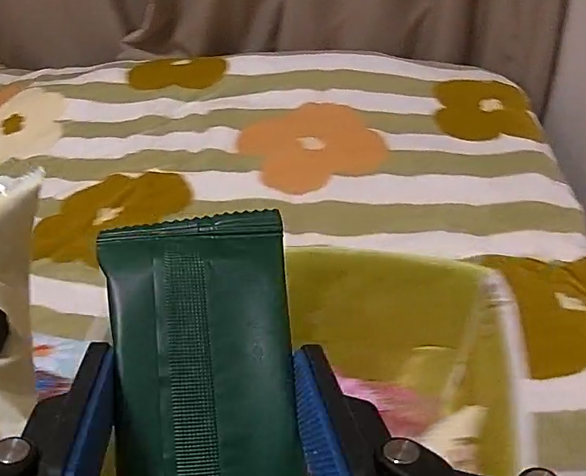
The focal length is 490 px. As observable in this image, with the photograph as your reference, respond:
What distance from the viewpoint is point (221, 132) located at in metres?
0.95

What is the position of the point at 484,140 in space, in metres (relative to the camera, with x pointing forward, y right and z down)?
(0.904, 0.385, -0.187)

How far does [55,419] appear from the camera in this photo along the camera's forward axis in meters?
0.08

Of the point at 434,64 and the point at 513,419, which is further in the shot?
the point at 434,64

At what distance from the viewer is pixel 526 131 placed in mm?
920

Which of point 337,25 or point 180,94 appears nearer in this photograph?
point 180,94

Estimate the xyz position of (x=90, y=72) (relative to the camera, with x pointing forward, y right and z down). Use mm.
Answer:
(1142, -516, -437)

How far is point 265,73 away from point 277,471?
1084 mm

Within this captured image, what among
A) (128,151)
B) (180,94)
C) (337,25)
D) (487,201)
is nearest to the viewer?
(487,201)

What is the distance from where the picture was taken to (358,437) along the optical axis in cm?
9.0

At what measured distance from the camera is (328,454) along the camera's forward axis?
8.9 cm

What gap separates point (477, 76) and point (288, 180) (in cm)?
60.2

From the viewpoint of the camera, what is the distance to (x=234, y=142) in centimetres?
92.7

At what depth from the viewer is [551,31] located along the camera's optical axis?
1.05 meters

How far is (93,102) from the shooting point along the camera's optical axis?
1.03 m

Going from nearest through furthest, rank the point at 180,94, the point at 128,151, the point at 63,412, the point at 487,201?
the point at 63,412, the point at 487,201, the point at 128,151, the point at 180,94

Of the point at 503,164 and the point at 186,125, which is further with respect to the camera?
the point at 186,125

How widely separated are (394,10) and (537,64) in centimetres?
41.3

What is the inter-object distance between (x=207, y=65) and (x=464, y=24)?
2.303 feet

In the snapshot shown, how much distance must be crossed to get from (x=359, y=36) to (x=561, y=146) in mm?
611

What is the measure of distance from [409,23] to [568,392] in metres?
1.04

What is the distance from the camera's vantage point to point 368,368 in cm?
36.7

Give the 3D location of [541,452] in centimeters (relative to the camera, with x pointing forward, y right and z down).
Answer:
(45.2, 28.5, 23.0)
